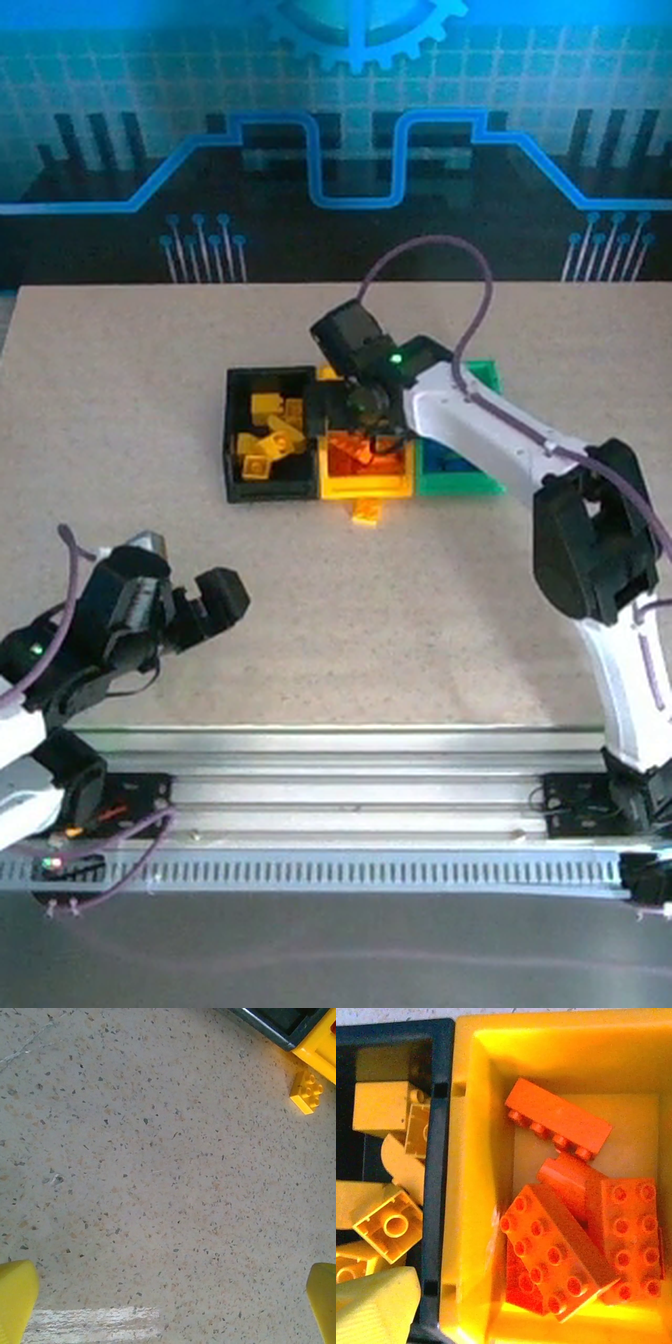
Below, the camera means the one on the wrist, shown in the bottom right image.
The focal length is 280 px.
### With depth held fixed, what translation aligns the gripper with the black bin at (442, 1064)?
Shift 47 mm to the left and 64 mm up.

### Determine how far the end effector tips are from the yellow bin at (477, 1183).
I'd put it at 59 mm.

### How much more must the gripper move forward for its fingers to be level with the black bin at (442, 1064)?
Approx. 66 mm.

